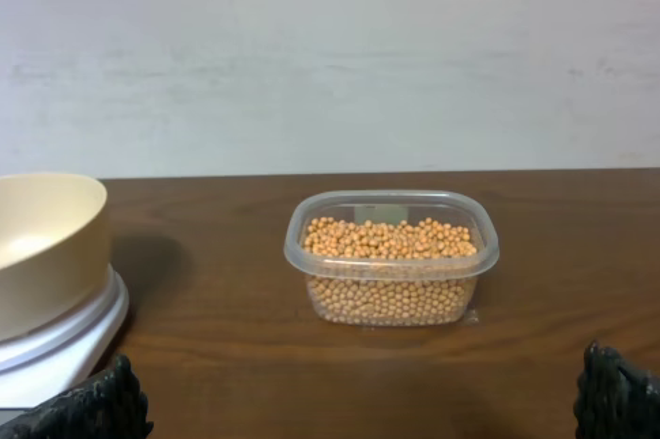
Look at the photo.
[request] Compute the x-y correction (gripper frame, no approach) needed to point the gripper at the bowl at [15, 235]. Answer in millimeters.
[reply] The in-plane displacement from the gripper axis to the bowl at [15, 235] amounts to 290 millimeters to the left and 80 millimeters down.
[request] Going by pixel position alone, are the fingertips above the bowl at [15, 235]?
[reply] No.
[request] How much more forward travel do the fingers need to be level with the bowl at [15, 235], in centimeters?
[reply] 27.1 centimeters more.
